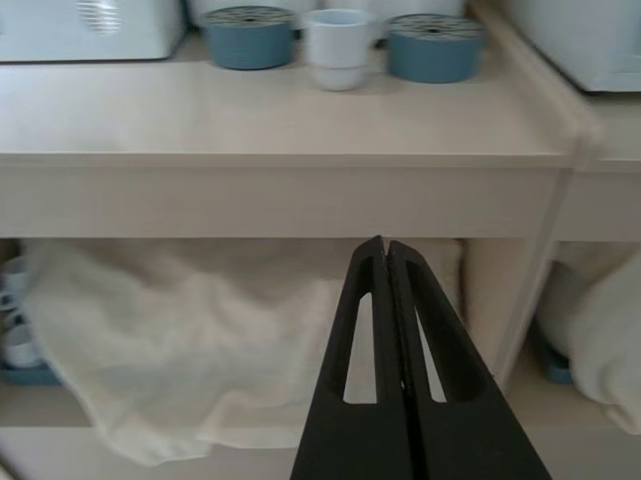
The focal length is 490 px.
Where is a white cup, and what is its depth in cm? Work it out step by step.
Location: (21, 351)
Opposite edges: (10, 330), (27, 367)
Span in the image = √((27 − 10)² + (367 − 330)²) = 41 px
Physical span ≈ 6.9 cm
Depth = focal length × physical span ÷ span in the image = 490 × 6.9 ÷ 41 = 82.5 cm
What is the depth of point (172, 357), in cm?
77.8
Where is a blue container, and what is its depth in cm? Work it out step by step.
Location: (248, 31)
Opposite edges: (205, 37), (293, 37)
Span in the image = 293 − 205 = 88 px
Physical span ≈ 11.0 cm
Depth = focal length × physical span ÷ span in the image = 490 × 11.0 ÷ 88 = 61.2 cm
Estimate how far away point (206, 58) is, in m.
0.651
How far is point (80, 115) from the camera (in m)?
0.515
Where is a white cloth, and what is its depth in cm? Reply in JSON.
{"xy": [181, 324], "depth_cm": 75.5}
